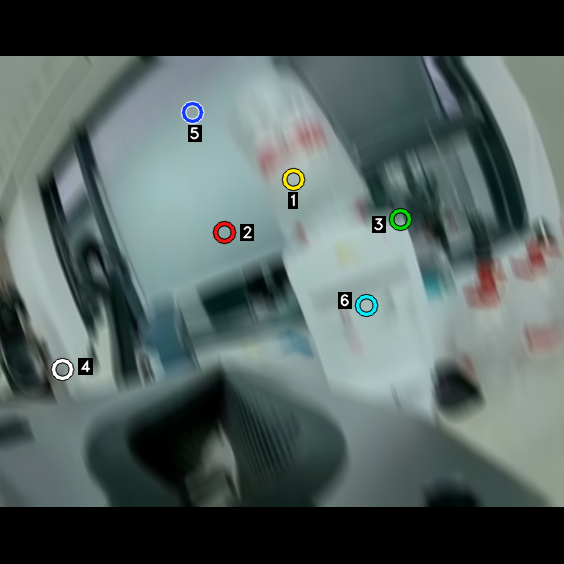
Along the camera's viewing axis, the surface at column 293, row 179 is 505mm out.
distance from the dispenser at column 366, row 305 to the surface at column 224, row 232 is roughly 1013mm
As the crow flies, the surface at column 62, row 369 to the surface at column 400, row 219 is 3263mm.
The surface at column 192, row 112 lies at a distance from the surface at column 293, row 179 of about 1191mm.
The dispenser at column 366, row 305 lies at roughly 539mm from the camera.
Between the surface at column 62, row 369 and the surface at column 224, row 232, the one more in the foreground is the surface at column 224, row 232.
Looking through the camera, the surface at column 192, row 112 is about 1082mm away.
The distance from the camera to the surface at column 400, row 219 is 479mm.
